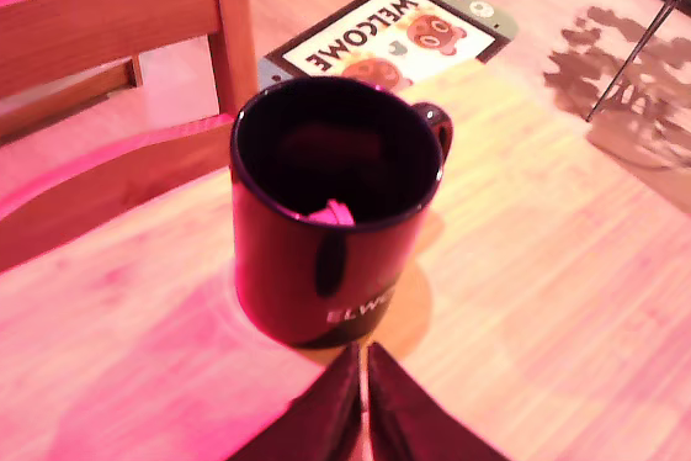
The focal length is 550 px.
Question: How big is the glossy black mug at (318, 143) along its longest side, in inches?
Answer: 4.8 inches

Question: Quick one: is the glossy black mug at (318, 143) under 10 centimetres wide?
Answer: Yep

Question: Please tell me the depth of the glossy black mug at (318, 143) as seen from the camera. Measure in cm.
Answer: 25.3 centimetres

